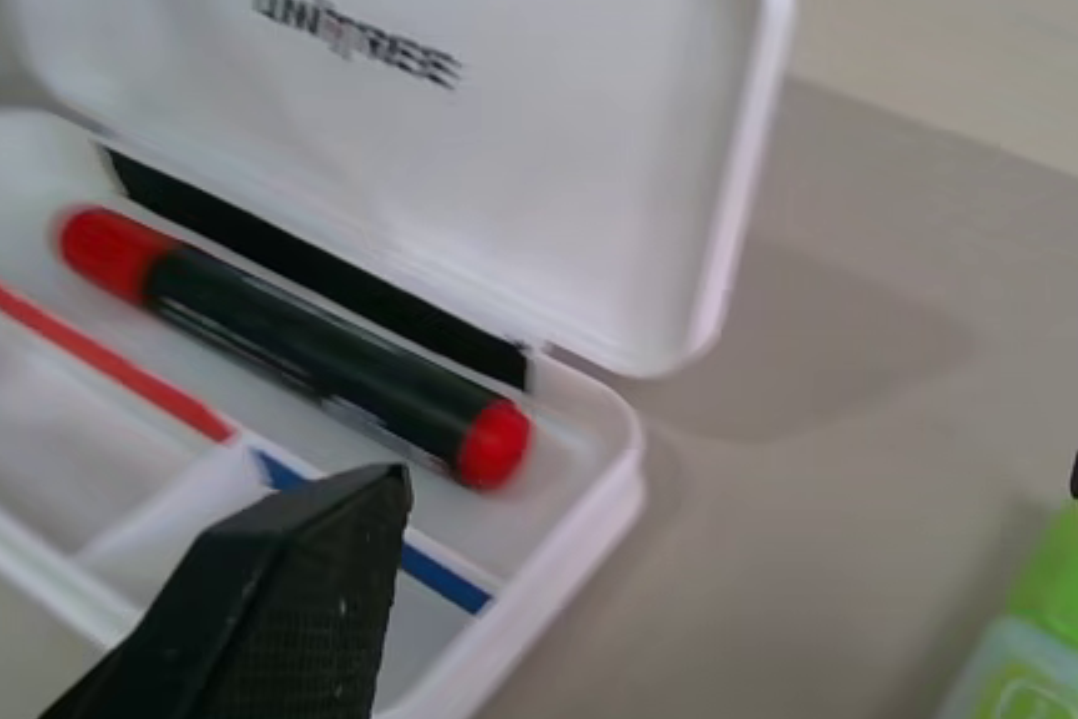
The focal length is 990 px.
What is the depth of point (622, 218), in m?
0.18
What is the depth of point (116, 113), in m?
0.23
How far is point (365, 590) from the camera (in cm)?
9.0
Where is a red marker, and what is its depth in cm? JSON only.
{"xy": [368, 383], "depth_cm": 18.7}
